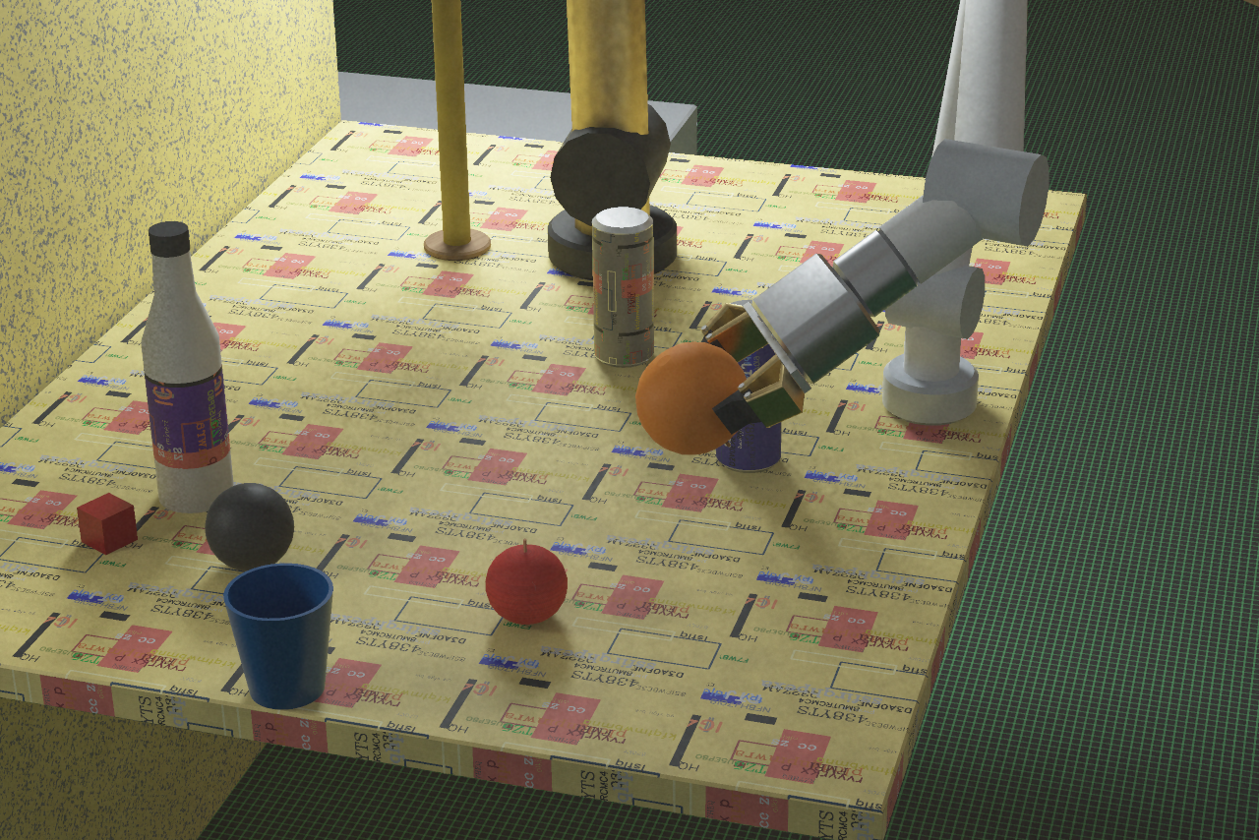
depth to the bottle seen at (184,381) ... 1.86 m
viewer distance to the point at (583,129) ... 2.26 m
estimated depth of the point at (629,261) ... 2.08 m
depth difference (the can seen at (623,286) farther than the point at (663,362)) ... 0.50 m
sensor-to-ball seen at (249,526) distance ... 1.80 m
